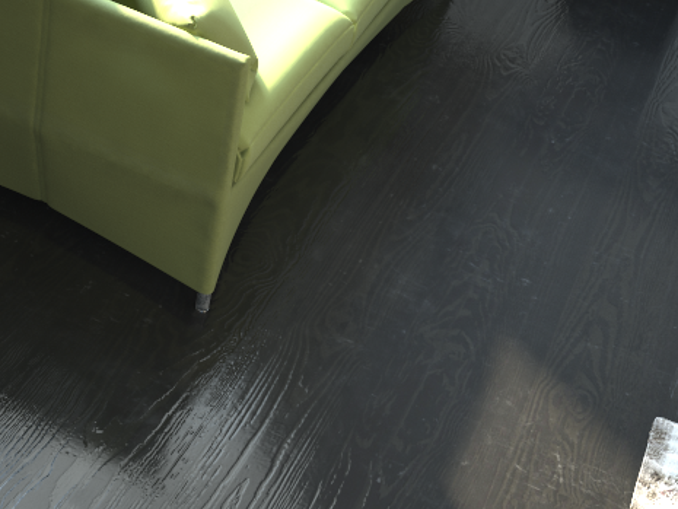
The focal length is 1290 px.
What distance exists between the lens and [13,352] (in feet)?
8.42

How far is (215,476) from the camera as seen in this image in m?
2.44

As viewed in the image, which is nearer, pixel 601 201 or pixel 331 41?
pixel 331 41

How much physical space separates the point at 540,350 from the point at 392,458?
550 mm

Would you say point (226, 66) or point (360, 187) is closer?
point (226, 66)

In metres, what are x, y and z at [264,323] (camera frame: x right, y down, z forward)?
(-0.16, 0.15, 2.81)

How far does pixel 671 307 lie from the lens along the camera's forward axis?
10.6 ft

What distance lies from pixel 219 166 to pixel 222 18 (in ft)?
0.96

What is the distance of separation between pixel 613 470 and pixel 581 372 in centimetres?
29

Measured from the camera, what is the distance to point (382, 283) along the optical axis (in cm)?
302

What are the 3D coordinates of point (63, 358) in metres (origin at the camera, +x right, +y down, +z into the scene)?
(-0.55, 0.21, 2.59)

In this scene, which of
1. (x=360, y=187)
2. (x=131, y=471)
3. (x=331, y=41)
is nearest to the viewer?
(x=131, y=471)

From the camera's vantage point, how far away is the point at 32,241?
2838 millimetres

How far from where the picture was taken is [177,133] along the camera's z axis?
8.46ft

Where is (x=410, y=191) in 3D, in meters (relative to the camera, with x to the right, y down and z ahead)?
(0.18, -0.16, 3.34)

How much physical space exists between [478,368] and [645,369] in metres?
0.43

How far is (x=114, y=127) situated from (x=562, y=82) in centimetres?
180

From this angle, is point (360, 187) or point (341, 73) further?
point (341, 73)

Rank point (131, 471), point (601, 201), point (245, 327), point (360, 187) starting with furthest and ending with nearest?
point (601, 201), point (360, 187), point (245, 327), point (131, 471)

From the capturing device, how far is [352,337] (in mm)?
2842

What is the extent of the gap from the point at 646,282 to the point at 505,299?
434mm

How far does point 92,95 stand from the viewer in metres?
2.60

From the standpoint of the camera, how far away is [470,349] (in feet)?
9.54
